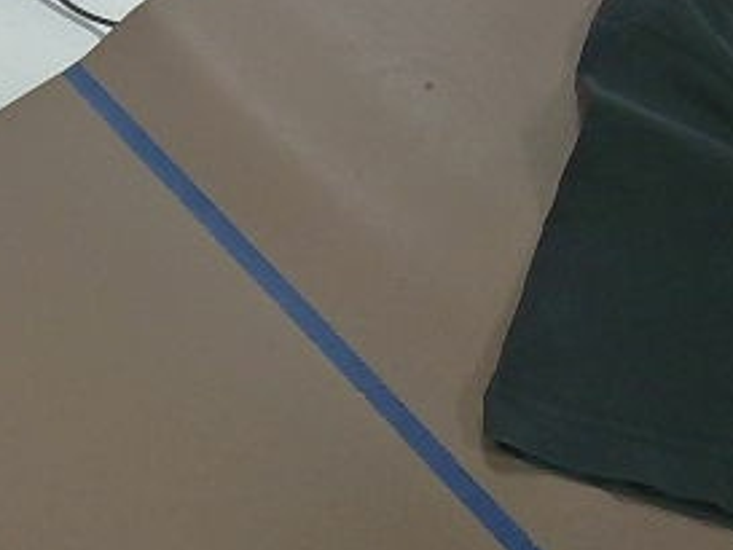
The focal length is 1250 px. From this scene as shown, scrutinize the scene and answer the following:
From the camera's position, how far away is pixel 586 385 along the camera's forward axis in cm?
50.7

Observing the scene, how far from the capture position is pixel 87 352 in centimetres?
50.5

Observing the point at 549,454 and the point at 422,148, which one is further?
the point at 422,148

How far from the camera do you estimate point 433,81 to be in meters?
0.583

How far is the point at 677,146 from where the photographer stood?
1.839ft

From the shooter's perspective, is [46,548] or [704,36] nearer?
[46,548]

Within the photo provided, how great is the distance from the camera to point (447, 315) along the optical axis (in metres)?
0.523

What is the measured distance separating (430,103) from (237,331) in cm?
14.5

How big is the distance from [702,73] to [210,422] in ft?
0.893

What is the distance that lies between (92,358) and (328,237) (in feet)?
0.373

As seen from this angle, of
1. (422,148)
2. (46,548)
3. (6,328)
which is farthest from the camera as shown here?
(422,148)

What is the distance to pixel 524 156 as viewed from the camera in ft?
1.856

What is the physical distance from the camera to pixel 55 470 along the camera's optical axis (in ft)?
1.573

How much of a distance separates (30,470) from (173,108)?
0.597ft

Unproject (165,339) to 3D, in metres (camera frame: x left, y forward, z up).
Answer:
(0.083, 0.511, -0.027)

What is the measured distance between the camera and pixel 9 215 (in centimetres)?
53.5

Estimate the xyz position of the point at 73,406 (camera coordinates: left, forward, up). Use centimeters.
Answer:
(11.8, 49.3, -5.3)

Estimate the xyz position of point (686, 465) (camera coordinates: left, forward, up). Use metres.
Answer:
(-0.122, 0.493, -0.074)

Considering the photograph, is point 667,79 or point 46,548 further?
point 667,79

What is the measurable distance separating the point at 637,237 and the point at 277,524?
0.196 metres

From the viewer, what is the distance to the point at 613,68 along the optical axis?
58.4 cm

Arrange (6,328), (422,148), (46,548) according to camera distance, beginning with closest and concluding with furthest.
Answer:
(46,548) → (6,328) → (422,148)

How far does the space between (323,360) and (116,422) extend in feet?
0.287
